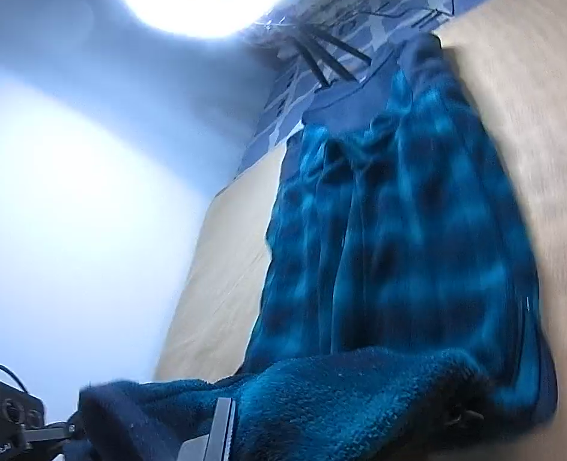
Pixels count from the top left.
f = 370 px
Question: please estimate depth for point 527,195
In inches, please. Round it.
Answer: 9

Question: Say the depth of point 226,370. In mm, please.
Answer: 405

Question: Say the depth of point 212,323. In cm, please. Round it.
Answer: 51

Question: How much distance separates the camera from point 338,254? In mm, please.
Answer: 312

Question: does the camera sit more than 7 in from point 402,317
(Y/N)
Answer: Y

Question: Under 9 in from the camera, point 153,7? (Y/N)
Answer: N

